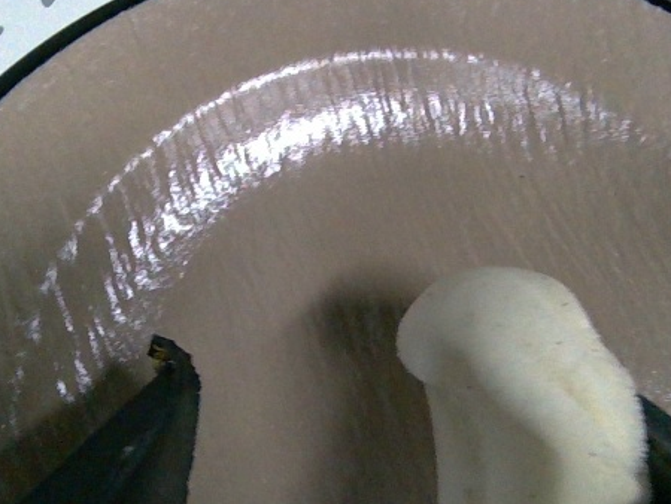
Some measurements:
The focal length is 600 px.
**Question:** Depth order question: does the bun seen at <527, 439> come after the spot at pixel <120, 8> going away from the camera? Answer yes or no.
**Answer:** No

**Question:** How far is the spot at pixel <621, 120> located from the bun seen at <527, 439>? No need to be exact. Use a full sentence.
**Answer:** distance from the spot at pixel <621, 120> to the bun seen at <527, 439> is roughly 10 cm

**Question:** Could you tell me how far apart the spot at pixel <213, 306> and the spot at pixel <103, 452> really are? No need to be exact. Use a full sentence.
**Answer:** As the crow flies, the spot at pixel <213, 306> to the spot at pixel <103, 452> is 5 cm.

**Question:** At what distance from the camera does the spot at pixel <0, 2> appear? No need to be exact. Use a full sentence.
**Answer:** The estimated depth of the spot at pixel <0, 2> from the camera is 19 cm.

**Question:** Estimate the true distance between the spot at pixel <120, 8> and the spot at pixel <196, 228>. No need to be exact. Use a full sentence.
**Answer:** Going straight from the spot at pixel <120, 8> to the spot at pixel <196, 228> covers 5 cm.

**Question:** At what distance from the camera does the spot at pixel <213, 306> appear? No need to be exact. Use a full sentence.
**Answer:** The range from the camera to the spot at pixel <213, 306> is 12 cm.

